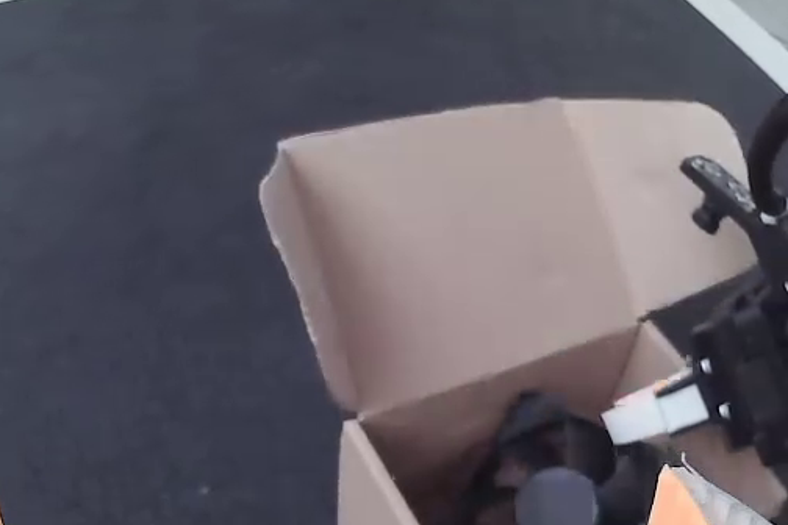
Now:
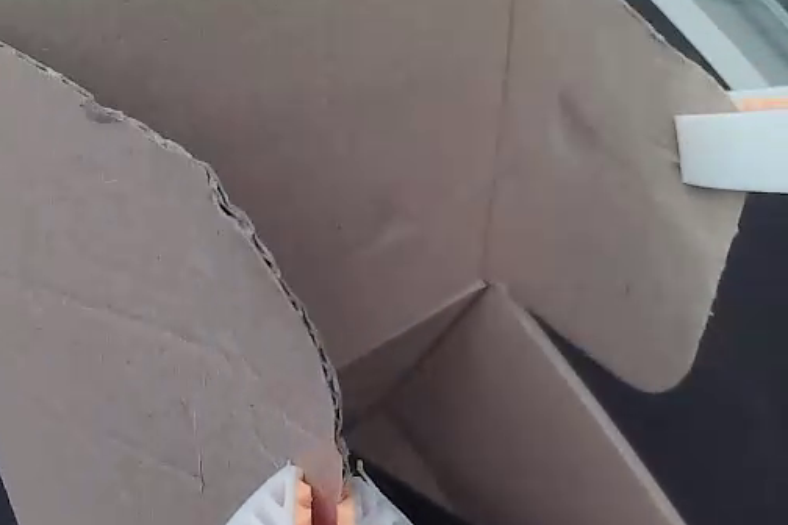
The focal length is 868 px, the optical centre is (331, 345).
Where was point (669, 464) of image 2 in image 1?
out of view
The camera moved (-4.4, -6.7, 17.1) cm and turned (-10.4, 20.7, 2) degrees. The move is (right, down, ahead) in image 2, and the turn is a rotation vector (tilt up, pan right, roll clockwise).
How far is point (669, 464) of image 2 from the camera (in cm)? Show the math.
In image 1: out of view, so can't triangulate
Estimated depth ≈ 38.8 cm
